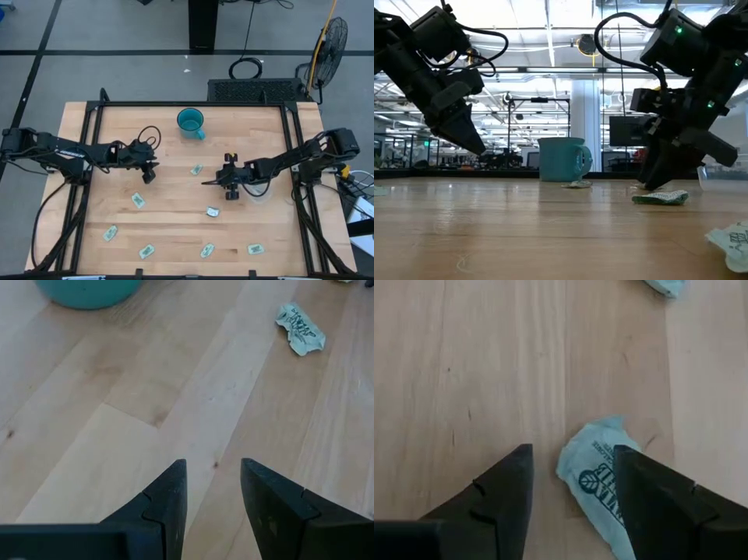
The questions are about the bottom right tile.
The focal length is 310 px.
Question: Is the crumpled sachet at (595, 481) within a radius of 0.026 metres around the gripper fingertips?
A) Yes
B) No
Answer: A) Yes

